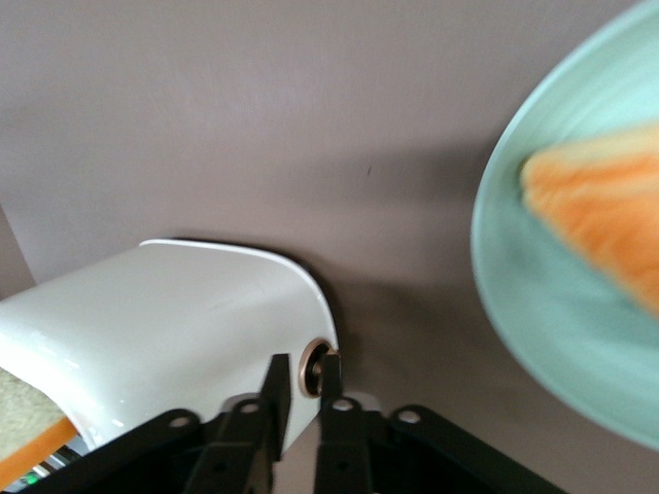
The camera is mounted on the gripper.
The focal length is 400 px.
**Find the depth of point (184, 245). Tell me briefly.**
34 cm, roughly.

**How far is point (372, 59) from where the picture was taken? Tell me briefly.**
The camera is 22 cm from point (372, 59).

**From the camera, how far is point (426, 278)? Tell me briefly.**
Roughly 25 cm.

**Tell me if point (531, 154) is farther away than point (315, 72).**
No.

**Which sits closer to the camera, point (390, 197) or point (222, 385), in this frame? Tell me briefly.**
That's point (222, 385).

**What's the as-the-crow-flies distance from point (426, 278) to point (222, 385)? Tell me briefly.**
Straight line: 13 cm.

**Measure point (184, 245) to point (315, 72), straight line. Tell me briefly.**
Roughly 19 cm.

